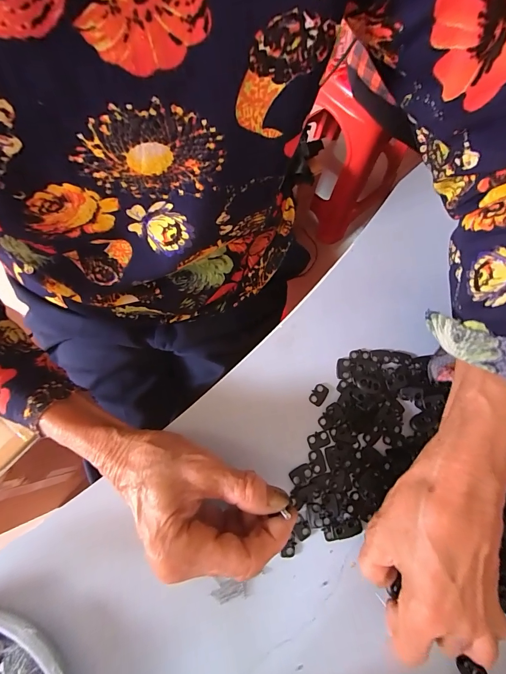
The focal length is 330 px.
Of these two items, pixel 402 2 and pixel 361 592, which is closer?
pixel 402 2

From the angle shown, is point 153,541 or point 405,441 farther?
point 405,441

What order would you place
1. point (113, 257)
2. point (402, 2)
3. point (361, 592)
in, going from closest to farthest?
1. point (402, 2)
2. point (361, 592)
3. point (113, 257)

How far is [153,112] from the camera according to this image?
17.6cm

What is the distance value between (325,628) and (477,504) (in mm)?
151

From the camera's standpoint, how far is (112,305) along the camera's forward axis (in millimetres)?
337

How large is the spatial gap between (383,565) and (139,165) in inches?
11.86

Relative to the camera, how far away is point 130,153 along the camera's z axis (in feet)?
0.636

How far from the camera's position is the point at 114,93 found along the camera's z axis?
16.5 cm

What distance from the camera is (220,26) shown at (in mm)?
153

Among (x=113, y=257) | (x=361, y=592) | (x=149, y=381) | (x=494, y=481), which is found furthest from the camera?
(x=149, y=381)

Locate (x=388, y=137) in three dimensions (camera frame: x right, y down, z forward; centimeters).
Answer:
(32.0, -47.0, 77.7)

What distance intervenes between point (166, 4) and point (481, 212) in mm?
218

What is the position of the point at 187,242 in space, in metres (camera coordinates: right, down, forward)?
(-0.053, -0.077, 0.270)

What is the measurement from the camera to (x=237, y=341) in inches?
16.31

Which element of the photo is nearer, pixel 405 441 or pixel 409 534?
pixel 409 534

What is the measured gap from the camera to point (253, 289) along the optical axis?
1.274 ft

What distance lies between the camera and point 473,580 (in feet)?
0.596

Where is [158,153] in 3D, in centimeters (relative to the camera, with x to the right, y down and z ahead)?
(-5.7, -11.0, 19.7)

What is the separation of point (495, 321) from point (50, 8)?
27.0 centimetres

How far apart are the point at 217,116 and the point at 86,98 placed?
0.067 m

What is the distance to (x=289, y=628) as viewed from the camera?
241mm

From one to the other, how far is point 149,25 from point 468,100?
0.546 ft
